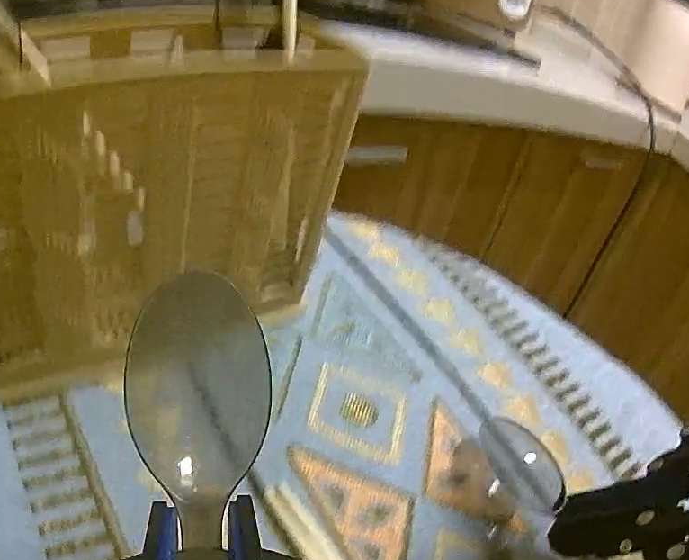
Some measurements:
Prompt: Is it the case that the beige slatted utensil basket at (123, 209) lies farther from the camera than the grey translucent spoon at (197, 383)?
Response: Yes.

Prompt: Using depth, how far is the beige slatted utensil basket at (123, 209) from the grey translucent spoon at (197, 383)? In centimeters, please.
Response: 9.8

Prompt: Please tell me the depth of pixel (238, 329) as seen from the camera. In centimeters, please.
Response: 12.9

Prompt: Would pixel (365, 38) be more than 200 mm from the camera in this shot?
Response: Yes.

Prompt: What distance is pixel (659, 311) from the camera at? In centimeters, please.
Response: 95.4

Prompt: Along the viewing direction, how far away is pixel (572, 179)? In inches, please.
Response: 29.3

